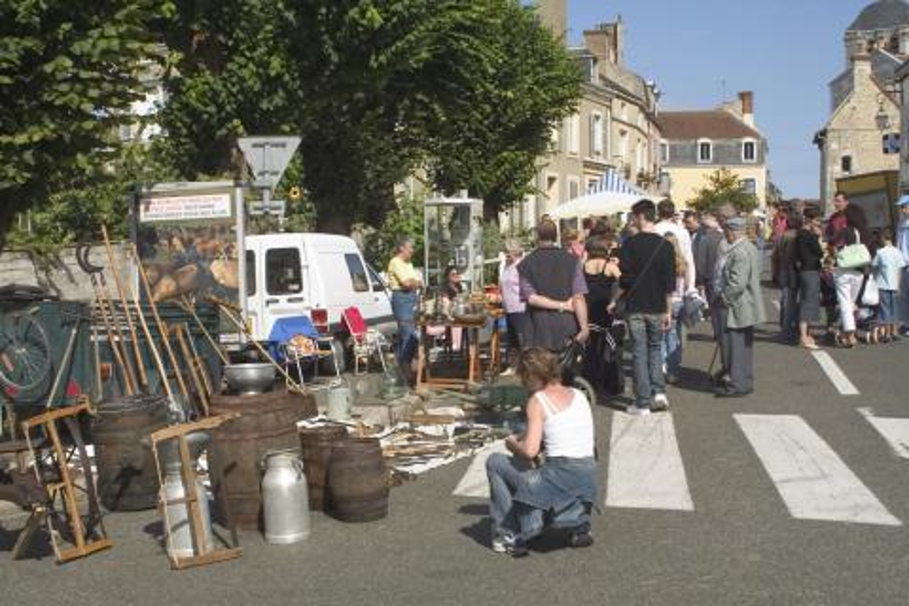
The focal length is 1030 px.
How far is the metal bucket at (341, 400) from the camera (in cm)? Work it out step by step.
Opposite edges: (339, 384), (339, 420)
Physical size ≈ 33.4 cm
Size in pixels = 420 - 384 = 36 px
Distance from the camera = focal length · physical size / size in pixels = 1030 · 33.4 / 36 = 955.6 cm
